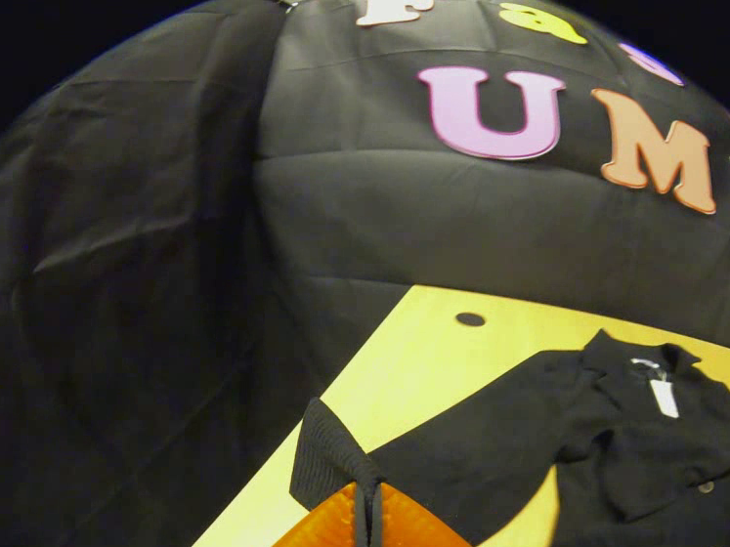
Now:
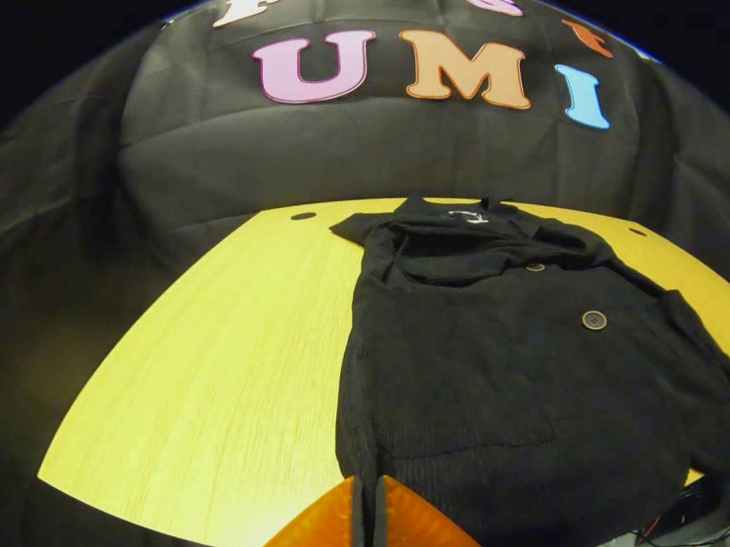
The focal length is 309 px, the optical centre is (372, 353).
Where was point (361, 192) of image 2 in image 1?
[533, 292]
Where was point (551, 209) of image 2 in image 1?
[710, 348]
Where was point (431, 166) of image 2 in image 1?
[609, 274]
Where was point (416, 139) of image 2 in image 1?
[603, 236]
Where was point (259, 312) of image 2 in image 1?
hidden
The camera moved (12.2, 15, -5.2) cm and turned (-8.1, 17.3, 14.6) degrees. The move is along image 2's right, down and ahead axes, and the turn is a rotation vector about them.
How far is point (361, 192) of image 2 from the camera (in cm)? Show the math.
Same point in image 1: (533, 292)
Lens distortion: too large to triangulate
Depth by eye: about 65.8 cm
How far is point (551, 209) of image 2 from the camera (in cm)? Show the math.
Same point in image 1: (710, 348)
Lens distortion: too large to triangulate
Depth by eye: about 59.6 cm
